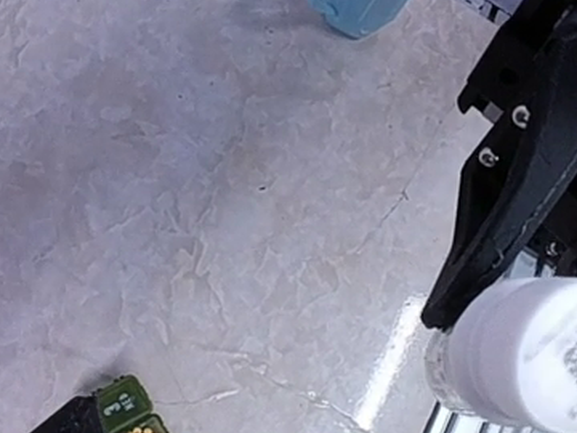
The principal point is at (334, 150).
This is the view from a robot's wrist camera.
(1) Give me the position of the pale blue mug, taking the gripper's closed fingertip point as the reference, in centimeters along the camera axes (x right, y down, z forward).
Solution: [1.7, -17.5, 37.9]
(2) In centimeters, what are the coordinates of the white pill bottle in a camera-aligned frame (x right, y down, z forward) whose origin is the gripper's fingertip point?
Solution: [3.3, -1.7, -0.9]
